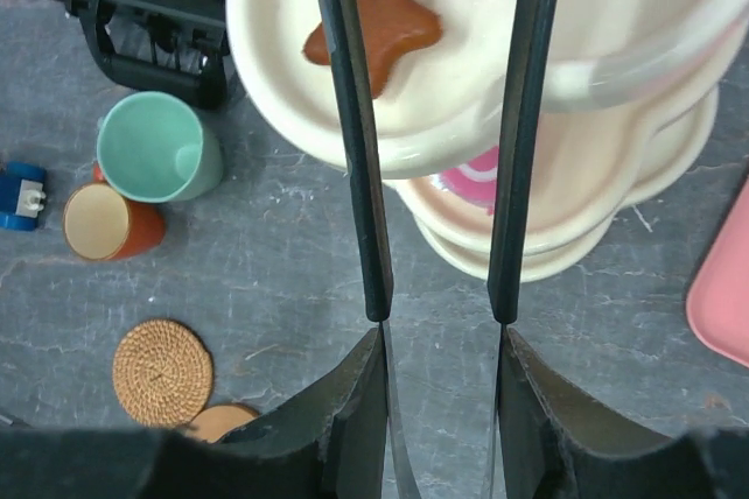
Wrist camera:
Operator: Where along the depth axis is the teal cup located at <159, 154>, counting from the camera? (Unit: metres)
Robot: 0.436
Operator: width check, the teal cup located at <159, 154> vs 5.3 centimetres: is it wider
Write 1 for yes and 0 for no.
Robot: 1
